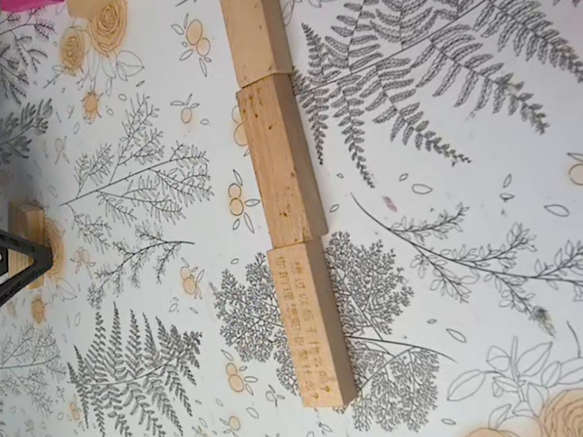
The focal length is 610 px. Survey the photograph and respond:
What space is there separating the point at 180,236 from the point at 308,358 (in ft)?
0.361

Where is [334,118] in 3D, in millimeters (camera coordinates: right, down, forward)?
(18, -43, 288)

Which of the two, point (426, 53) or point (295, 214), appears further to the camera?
point (295, 214)

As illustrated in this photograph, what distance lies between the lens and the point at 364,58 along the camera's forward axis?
275mm

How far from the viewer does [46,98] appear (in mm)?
419

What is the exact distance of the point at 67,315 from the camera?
0.438 meters

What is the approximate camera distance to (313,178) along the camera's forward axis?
296 mm

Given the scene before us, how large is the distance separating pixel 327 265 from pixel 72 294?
0.742 ft

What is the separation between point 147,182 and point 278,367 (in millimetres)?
133

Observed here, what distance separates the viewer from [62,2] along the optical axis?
15.53 inches

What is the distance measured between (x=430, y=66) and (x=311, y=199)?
7.5cm

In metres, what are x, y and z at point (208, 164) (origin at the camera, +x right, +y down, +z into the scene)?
(-0.048, -0.028, 0.336)

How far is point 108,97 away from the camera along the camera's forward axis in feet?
1.242

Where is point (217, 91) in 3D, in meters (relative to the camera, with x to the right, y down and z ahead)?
(-0.042, -0.064, 0.325)

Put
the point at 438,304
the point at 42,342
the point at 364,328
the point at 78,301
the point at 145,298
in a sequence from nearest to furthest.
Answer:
the point at 438,304, the point at 364,328, the point at 145,298, the point at 78,301, the point at 42,342

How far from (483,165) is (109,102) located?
0.234m

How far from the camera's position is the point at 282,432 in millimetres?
331

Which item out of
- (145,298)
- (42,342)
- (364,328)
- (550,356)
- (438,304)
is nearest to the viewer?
(550,356)

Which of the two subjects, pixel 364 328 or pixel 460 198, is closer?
pixel 460 198

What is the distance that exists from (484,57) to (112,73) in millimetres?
226

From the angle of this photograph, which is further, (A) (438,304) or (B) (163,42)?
(B) (163,42)

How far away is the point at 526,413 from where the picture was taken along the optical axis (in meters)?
0.257

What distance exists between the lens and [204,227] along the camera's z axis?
1.129 ft
